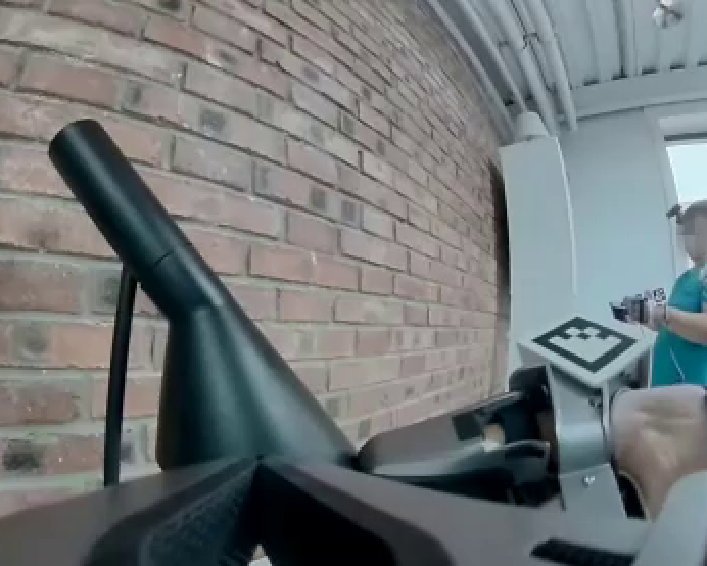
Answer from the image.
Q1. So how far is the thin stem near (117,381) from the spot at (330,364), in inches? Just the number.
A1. 15.3

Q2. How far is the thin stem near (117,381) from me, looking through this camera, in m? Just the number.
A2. 0.149

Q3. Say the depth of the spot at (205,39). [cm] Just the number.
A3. 34.8

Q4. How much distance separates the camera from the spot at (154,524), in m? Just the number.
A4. 0.047

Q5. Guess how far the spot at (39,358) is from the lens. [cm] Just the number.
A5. 18.5

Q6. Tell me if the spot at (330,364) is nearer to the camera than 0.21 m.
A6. no

